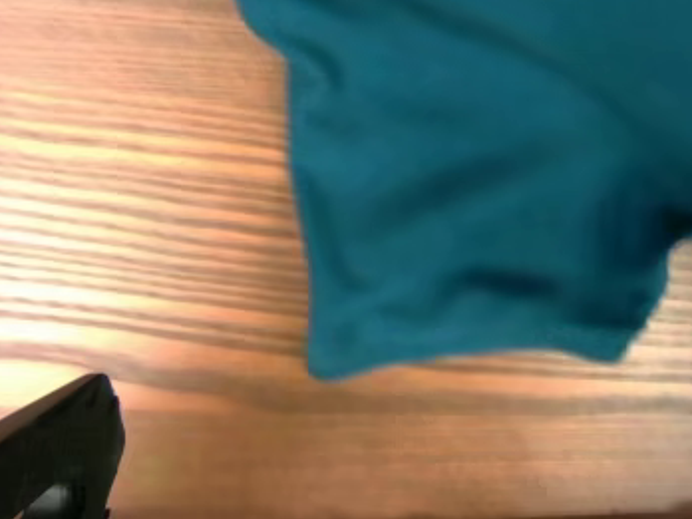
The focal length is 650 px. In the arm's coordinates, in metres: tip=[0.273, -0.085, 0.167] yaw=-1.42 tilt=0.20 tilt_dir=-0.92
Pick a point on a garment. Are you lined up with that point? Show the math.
Garment: at (649, 34)
Spot straight below the gripper: (357, 104)
Error right in the image: about 0.125 m
Error up in the image: about 0.026 m
Image right, in the arm's axes = (cos(yaw), sin(yaw)) = (cos(-1.42), sin(-1.42)) = (0.150, -0.989)
Image up, in the arm's axes = (-sin(yaw), cos(yaw)) = (0.989, 0.150)
Move = error right * image right + error up * image up = 0.125 * (0.150, -0.989) + 0.026 * (0.989, 0.150) = (0.044, -0.120) m
New position = tip + move = (0.273, -0.085) + (0.044, -0.120) = (0.317, -0.205) m
Distance to move = sqrt(0.044^2 + (-0.120)^2) = 0.128 m
Lined up (within 0.02 m)? 0.128 >= 0.02, so no
